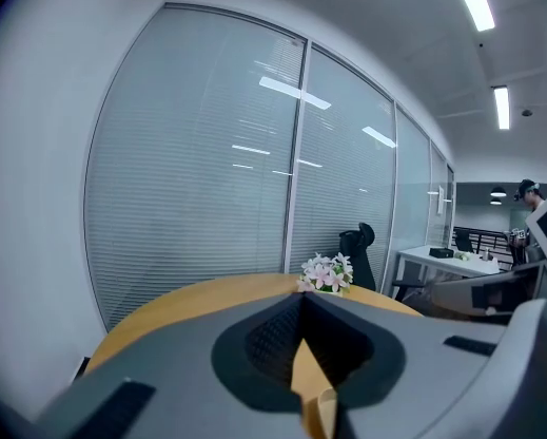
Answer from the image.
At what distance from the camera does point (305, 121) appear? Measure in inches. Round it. 33 inches
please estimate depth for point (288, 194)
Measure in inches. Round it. 34 inches
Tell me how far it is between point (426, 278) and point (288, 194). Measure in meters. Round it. 2.39 meters
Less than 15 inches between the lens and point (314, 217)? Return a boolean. false
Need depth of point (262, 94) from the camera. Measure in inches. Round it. 29 inches
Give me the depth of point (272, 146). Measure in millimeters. 789 millimeters
